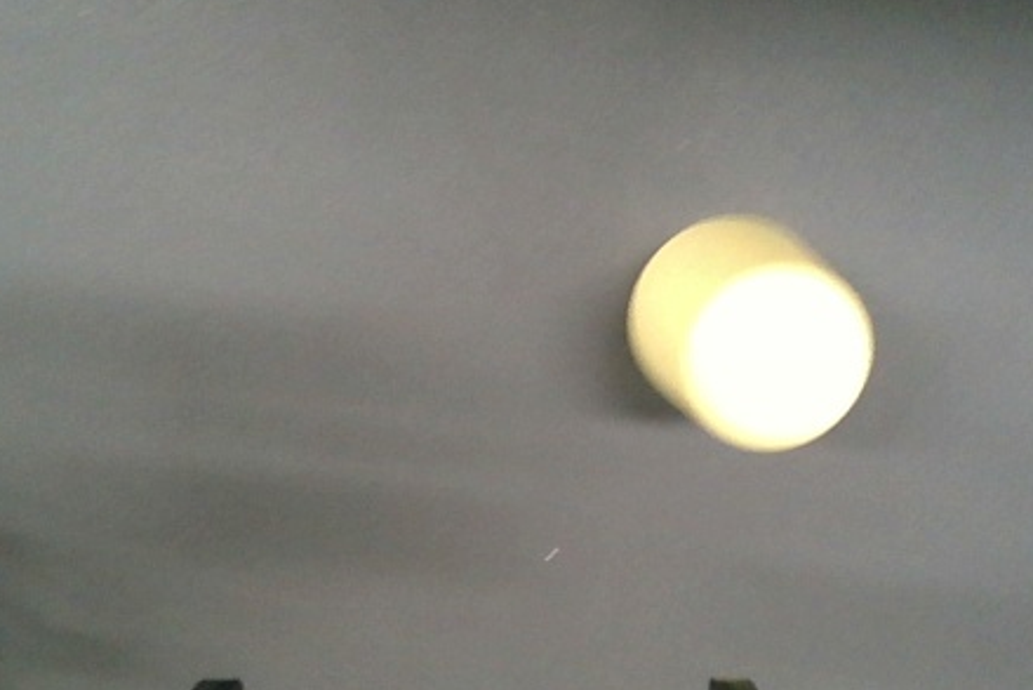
(1) Suppose the picture is rotated 270 degrees clockwise. Is the yellow cup at <751, 335> then in the bottom or top half?
[1] bottom
[2] top
Solution: 2
(2) Compared with panning left, does panning the camera right carry less or more chance of the yellow cup at <751, 335> blocking the middle of the view?
[1] more
[2] less
Solution: 1
